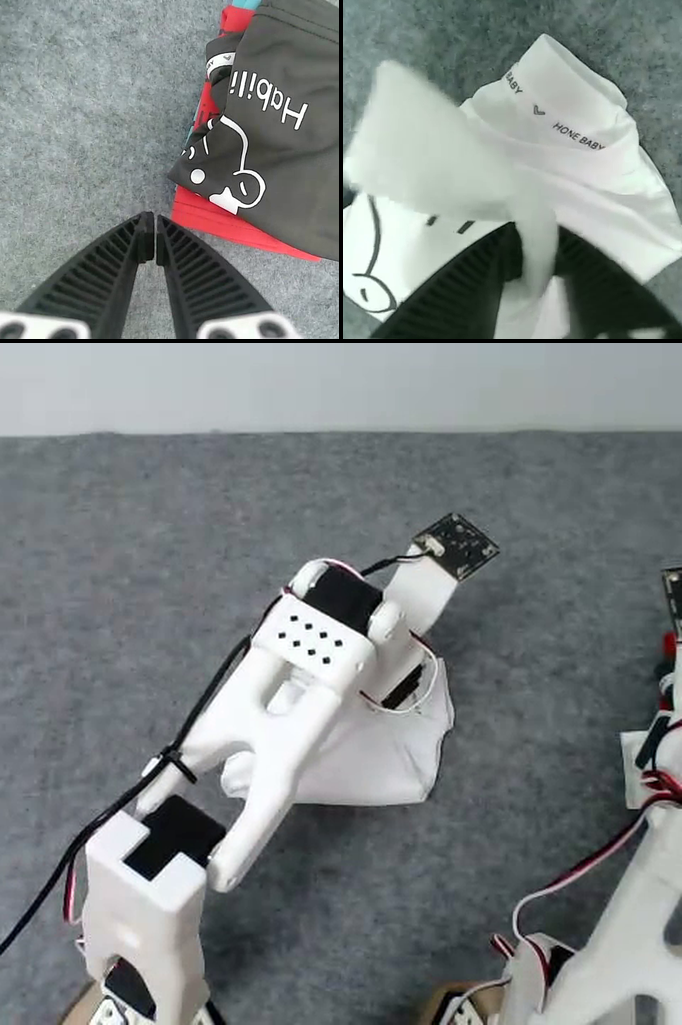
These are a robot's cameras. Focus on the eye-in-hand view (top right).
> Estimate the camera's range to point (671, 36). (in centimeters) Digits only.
17.5
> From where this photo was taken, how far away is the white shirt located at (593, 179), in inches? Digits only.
6.5
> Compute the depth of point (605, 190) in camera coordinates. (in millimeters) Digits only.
166
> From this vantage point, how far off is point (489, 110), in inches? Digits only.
6.6
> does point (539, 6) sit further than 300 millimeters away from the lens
No.
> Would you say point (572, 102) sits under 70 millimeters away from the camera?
No.
